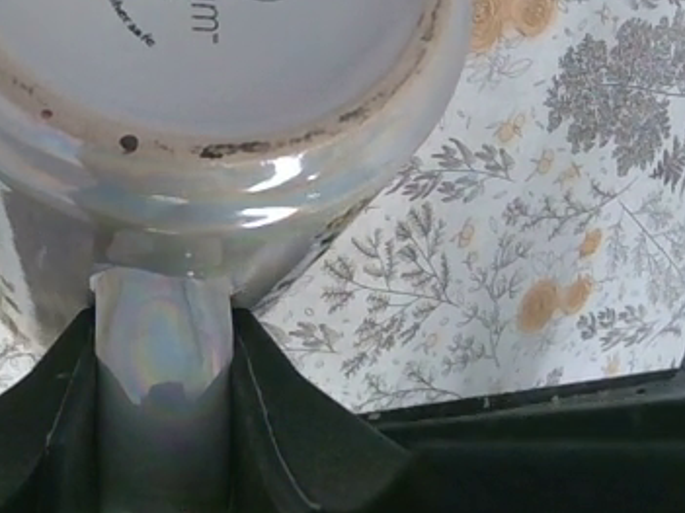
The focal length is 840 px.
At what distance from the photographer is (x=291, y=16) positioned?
107mm

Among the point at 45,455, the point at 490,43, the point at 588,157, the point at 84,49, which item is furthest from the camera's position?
the point at 588,157

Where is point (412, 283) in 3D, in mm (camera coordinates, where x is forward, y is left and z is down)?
(488, -37, 15)

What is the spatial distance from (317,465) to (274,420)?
1.5 centimetres

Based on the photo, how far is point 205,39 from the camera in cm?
10.3

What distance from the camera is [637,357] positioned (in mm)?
704

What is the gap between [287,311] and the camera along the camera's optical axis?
1.415 ft

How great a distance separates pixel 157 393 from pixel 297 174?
0.033m

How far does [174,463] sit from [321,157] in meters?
0.045

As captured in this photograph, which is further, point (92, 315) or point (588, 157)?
point (588, 157)

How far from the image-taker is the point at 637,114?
1.862 feet

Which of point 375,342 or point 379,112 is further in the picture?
point 375,342

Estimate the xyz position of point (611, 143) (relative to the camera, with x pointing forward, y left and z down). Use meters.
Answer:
(0.561, -0.164, -0.072)

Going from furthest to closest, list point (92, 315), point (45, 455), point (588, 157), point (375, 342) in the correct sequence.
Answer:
point (588, 157)
point (375, 342)
point (92, 315)
point (45, 455)

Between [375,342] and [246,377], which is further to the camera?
[375,342]

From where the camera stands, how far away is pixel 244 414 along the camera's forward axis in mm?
102

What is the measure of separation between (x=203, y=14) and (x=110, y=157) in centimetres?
2.3

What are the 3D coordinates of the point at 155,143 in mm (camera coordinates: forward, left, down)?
(97, 22, -13)

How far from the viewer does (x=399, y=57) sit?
109mm

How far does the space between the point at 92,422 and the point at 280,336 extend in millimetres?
331

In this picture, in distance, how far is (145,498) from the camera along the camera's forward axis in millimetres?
113

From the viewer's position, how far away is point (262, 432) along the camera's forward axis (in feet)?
0.300

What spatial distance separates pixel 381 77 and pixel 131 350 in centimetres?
4.7
